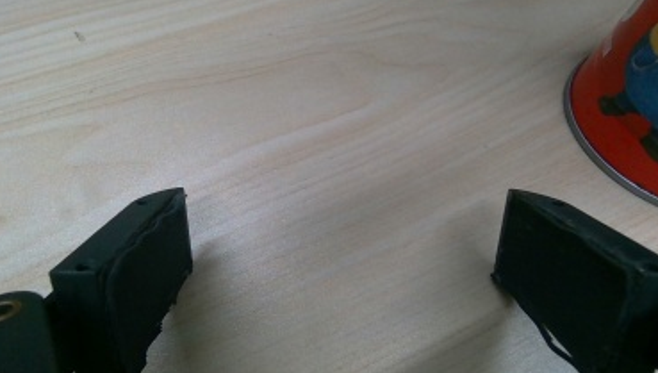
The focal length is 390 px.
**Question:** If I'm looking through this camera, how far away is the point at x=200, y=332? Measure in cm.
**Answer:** 9.3 centimeters

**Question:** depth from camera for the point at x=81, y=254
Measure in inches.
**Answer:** 2.4 inches

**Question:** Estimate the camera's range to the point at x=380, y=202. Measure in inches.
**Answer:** 4.4 inches

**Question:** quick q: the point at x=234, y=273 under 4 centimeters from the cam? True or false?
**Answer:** False

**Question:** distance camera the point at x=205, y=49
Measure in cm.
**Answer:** 14.0 centimeters

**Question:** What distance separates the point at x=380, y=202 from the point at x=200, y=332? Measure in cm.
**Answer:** 5.9 centimeters

